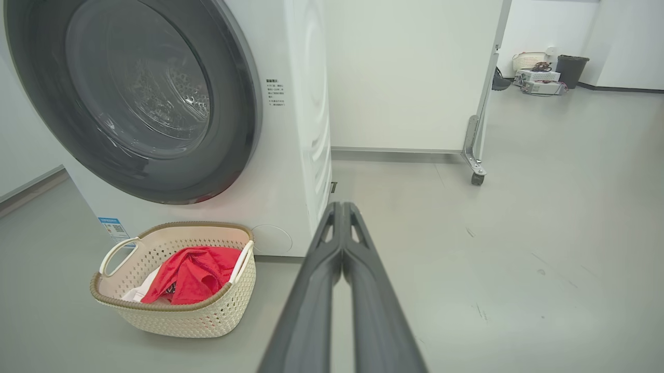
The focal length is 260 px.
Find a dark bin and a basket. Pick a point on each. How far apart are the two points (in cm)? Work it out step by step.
Dark bin: at (570, 70), depth ≈ 246.2 cm
Basket: at (197, 318), depth ≈ 47.9 cm
Offset across the image ≈ 312.3 cm
Depth offset = 246.2 − 47.9 = 198.3 cm
Distance = √(offset across the image² + depth offset²) = √(312.3² + 198.3²) = 369.9 cm
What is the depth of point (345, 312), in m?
0.573
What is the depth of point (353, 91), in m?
1.060
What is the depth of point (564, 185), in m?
0.960
